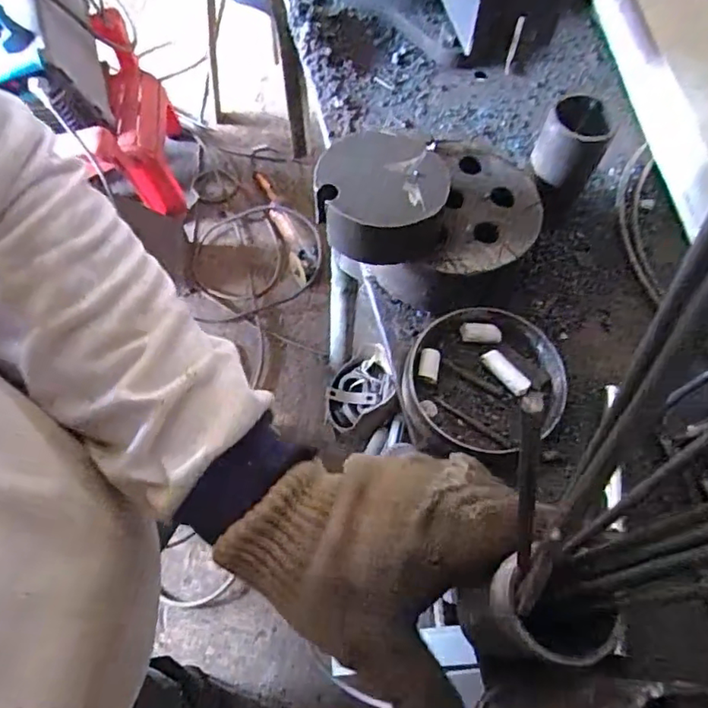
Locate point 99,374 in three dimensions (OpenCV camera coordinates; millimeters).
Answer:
(-112, 9, 253)

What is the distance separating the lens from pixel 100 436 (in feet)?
0.886

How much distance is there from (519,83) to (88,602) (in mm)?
464

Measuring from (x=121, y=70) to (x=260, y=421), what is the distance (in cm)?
148.9

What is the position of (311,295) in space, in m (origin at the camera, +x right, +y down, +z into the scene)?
(-0.103, -0.141, 1.374)

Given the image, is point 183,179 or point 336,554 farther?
point 183,179

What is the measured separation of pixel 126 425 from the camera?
26.2 centimetres

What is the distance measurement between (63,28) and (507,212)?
4.178ft

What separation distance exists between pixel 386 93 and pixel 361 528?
1.137ft

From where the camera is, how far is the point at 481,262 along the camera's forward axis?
331 millimetres

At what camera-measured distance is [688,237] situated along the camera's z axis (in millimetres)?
405

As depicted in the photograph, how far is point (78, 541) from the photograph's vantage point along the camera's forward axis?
0.760ft

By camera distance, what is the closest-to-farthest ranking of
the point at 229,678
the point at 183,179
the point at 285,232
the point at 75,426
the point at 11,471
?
the point at 11,471
the point at 75,426
the point at 229,678
the point at 285,232
the point at 183,179

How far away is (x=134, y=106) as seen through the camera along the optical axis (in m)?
1.476

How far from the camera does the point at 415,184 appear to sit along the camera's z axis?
31.4cm

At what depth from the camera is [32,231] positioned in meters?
0.240

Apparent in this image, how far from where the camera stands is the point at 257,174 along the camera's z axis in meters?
1.511

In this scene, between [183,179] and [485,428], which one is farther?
[183,179]

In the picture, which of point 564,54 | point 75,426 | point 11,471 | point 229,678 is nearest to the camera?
point 11,471

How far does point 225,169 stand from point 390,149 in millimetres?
1369

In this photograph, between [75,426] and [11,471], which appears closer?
[11,471]

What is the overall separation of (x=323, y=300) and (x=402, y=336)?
101.1cm

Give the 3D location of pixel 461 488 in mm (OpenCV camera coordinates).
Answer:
(48, 61, 257)
